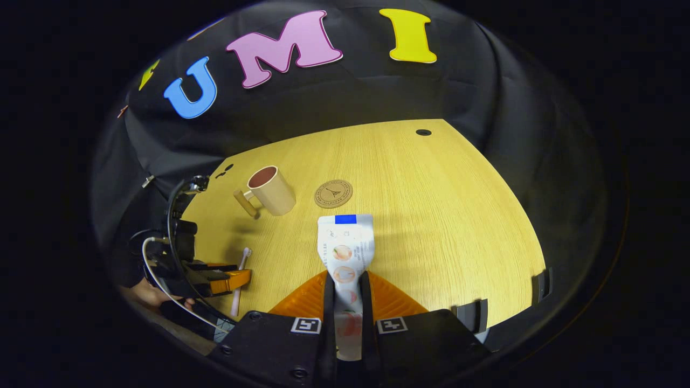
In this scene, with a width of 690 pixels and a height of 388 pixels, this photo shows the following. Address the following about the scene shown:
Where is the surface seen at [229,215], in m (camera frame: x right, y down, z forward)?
(-0.345, 0.055, 0.433)

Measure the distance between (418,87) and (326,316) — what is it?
2.333 ft

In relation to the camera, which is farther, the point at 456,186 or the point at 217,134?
the point at 217,134

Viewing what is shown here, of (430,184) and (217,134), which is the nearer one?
(430,184)

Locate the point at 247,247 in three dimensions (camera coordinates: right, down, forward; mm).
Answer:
(-221, 123, 333)

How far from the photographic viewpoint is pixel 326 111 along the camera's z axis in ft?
1.910

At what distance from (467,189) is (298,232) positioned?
0.373 m

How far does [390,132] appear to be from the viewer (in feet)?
1.803

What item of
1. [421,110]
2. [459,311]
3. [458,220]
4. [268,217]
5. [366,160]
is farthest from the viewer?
[421,110]

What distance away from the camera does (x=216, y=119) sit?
0.528m

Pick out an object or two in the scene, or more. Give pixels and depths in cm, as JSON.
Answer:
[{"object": "white toothpaste tube", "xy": [345, 248], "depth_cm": 12.9}, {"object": "round cork coaster", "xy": [333, 194], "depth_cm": 39.3}]

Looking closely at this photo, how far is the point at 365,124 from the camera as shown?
0.636 metres

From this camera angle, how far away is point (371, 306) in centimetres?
8.4

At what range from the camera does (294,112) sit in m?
0.578

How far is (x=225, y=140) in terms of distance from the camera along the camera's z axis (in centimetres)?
64.1

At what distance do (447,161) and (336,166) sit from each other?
0.304 m

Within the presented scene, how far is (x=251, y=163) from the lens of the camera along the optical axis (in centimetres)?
62.5

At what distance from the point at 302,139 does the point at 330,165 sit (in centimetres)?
27.7
